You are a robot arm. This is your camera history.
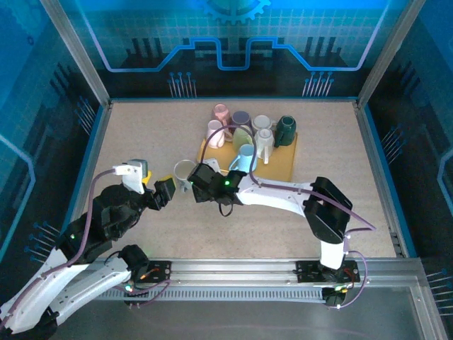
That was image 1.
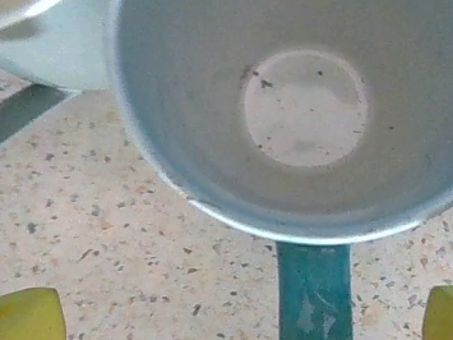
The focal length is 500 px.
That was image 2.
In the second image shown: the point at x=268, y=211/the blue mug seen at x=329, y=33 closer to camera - The point at x=268, y=211
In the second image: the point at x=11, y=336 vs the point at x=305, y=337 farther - The point at x=305, y=337
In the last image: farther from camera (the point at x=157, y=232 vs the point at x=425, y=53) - The point at x=157, y=232
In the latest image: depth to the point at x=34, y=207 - 20.2 cm
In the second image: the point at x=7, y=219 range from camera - 20.3 cm
